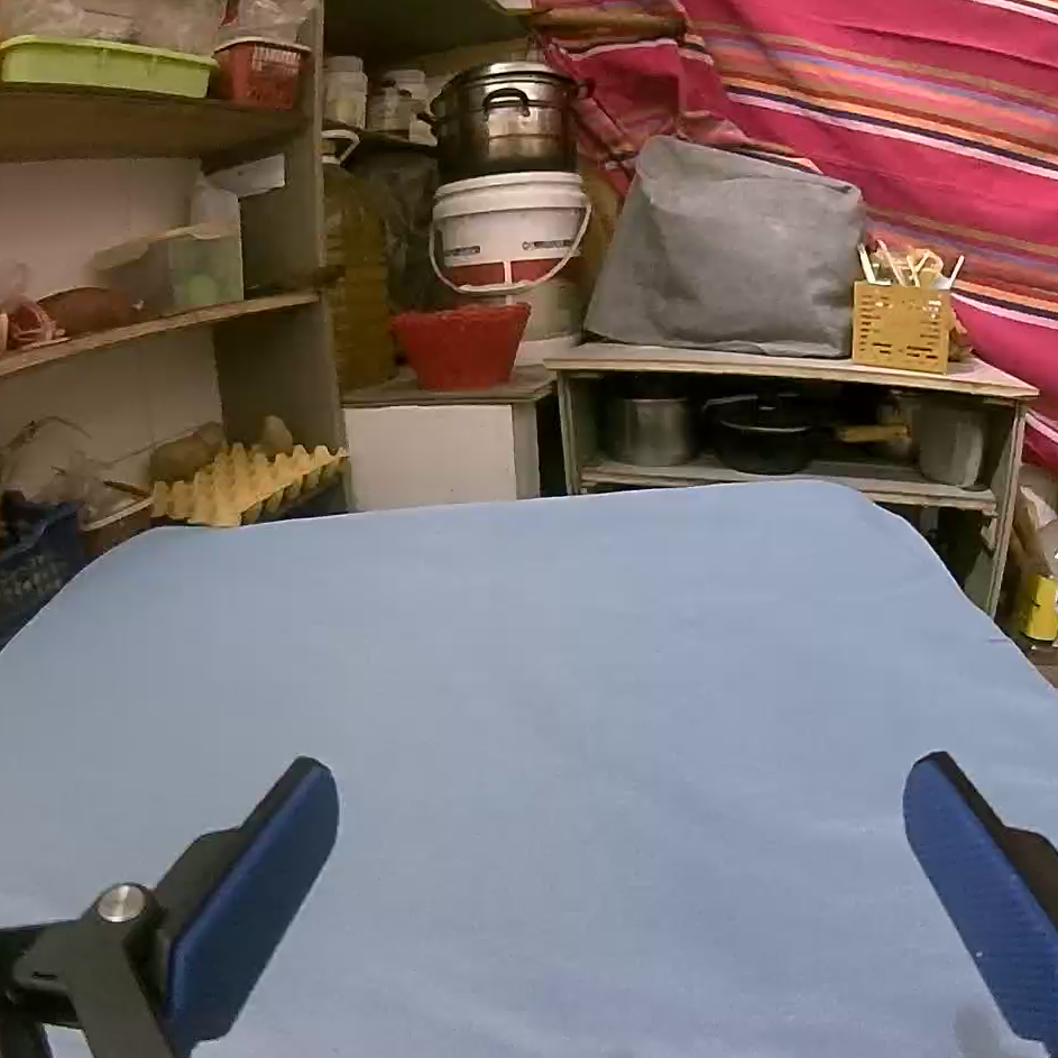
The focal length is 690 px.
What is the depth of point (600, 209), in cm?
126.1
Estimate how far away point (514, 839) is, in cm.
25.6
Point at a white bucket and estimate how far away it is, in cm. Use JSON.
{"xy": [505, 231], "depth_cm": 113.9}
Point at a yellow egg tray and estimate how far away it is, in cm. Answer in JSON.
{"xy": [244, 485], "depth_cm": 90.2}
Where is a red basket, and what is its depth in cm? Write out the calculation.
Location: (461, 348)
Opposite edges: (403, 353), (519, 343)
Span in the image = √((519 − 403)² + (353 − 343)²) = 116 px
Actual span ≈ 18.5 cm
Depth = focal length × actual span / span in the image = 690 × 18.5 / 116 = 110.0 cm
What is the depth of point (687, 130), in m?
1.173
